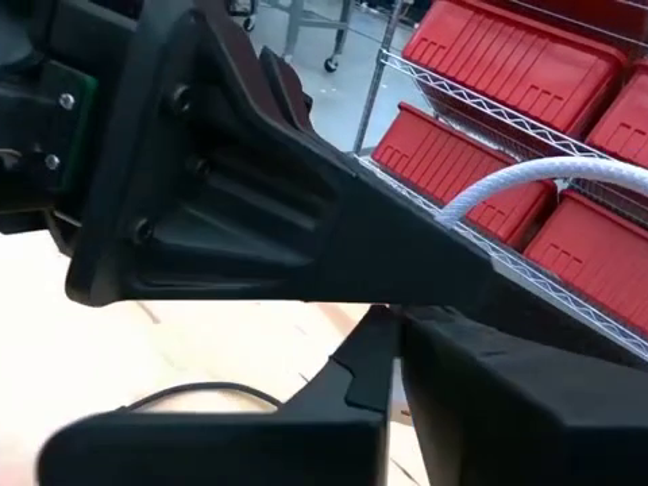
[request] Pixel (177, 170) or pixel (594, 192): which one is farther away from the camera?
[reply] Pixel (594, 192).
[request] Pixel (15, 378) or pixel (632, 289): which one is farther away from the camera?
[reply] Pixel (632, 289).
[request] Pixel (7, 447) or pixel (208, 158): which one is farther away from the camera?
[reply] Pixel (7, 447).
